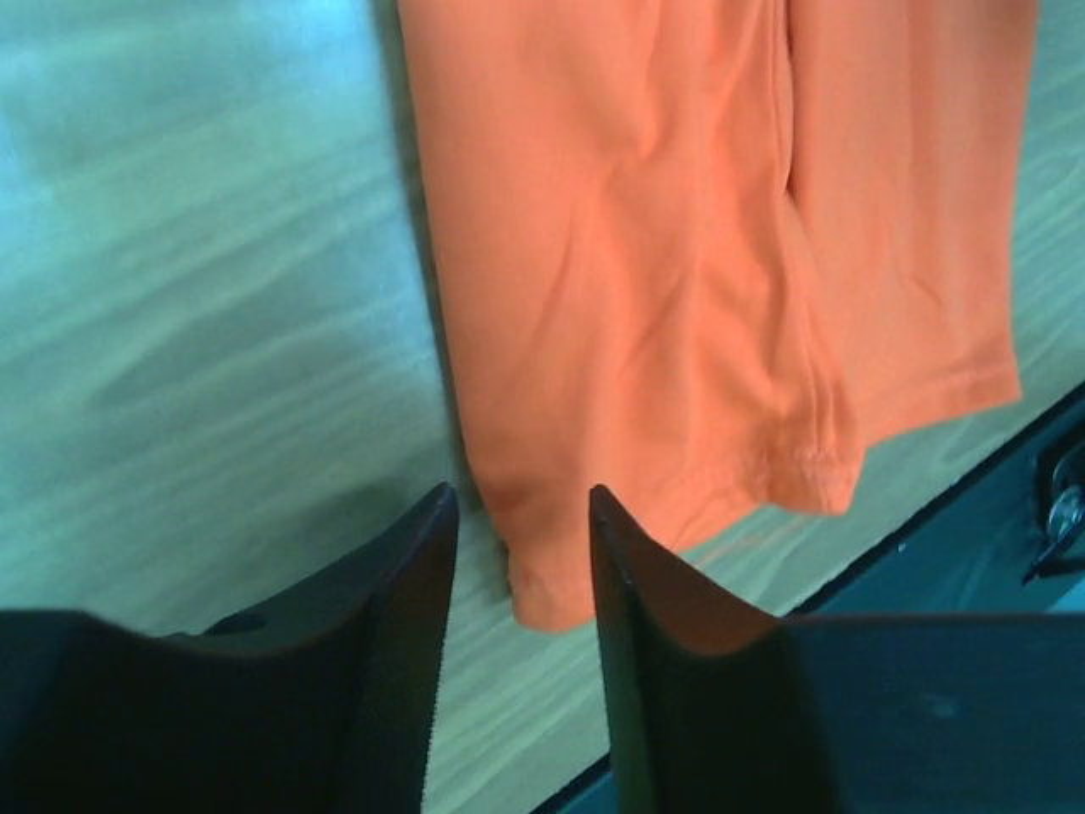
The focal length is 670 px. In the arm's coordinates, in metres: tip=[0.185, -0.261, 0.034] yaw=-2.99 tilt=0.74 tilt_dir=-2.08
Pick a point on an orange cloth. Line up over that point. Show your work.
Orange cloth: at (721, 216)
Going straight down, the gripper lands at: (490, 474)
Error right in the picture: about 0.069 m
Error up in the picture: about 0.059 m
Picture right, in the arm's axes = (cos(yaw), sin(yaw)) = (cos(-2.99), sin(-2.99)) = (-0.989, -0.151)
Picture up, in the arm's axes = (-sin(yaw), cos(yaw)) = (0.151, -0.989)
Move = error right * picture right + error up * picture up = 0.069 * (-0.989, -0.151) + 0.059 * (0.151, -0.989) = (-0.059, -0.069) m
Goal = tip + move = (0.185, -0.261) + (-0.059, -0.069) = (0.126, -0.330) m
Length of the move = sqrt((-0.059)^2 + (-0.069)^2) = 0.091 m
Already lined up (within 0.02 m)? 0.091 >= 0.02, so no
